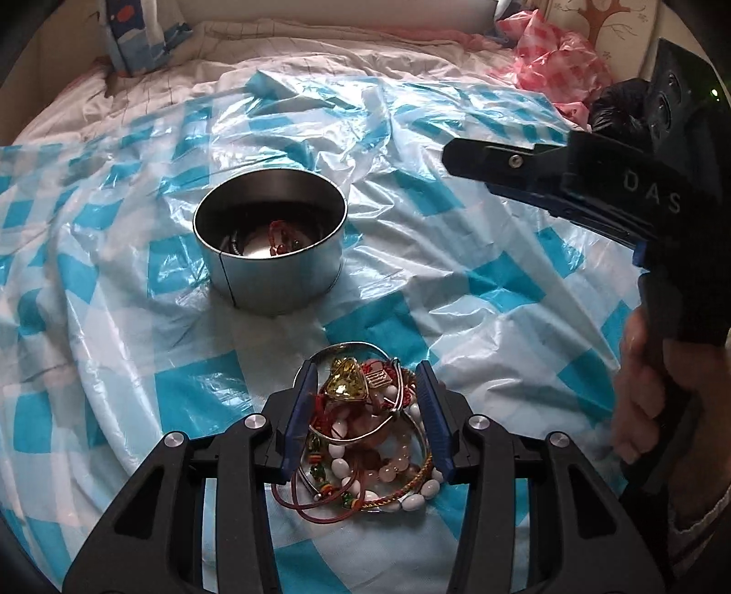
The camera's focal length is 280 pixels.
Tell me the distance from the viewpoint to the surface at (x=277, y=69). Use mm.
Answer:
about 407 mm
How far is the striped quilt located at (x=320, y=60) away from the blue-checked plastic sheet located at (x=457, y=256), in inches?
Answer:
about 22.8 in
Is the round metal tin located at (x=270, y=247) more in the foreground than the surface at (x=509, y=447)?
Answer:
no
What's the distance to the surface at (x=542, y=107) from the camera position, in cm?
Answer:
about 51.3 cm
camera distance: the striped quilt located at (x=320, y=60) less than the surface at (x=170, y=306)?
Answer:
no
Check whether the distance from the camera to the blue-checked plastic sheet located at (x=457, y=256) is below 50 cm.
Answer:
yes
